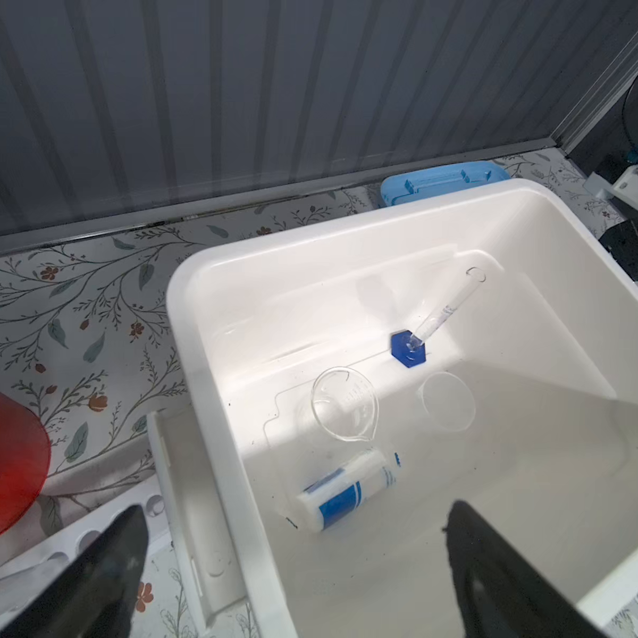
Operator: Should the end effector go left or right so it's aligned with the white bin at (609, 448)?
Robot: right
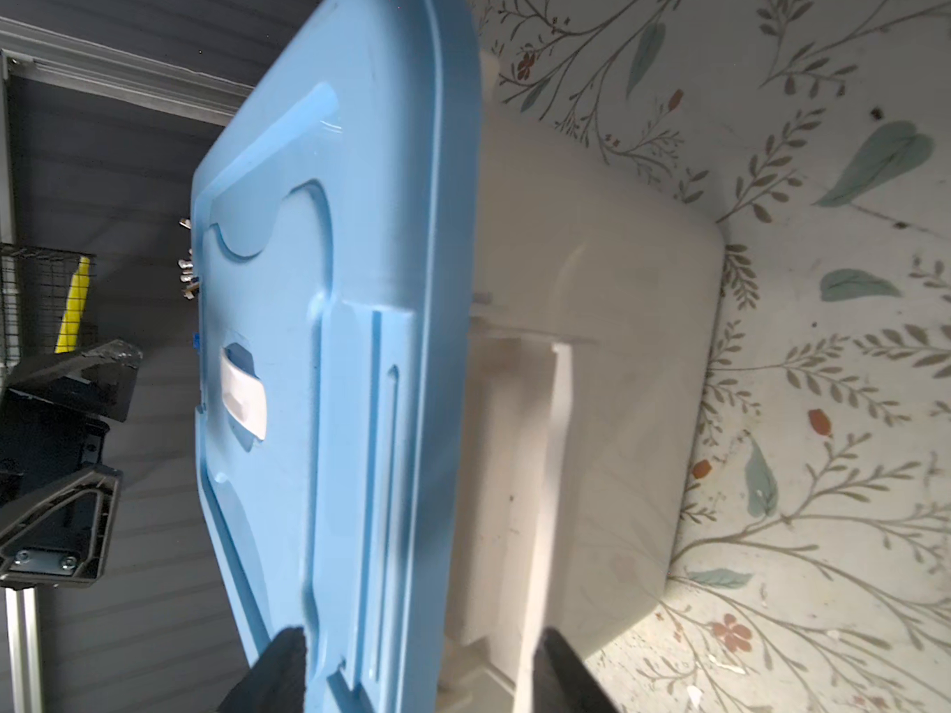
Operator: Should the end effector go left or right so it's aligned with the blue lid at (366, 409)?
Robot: left
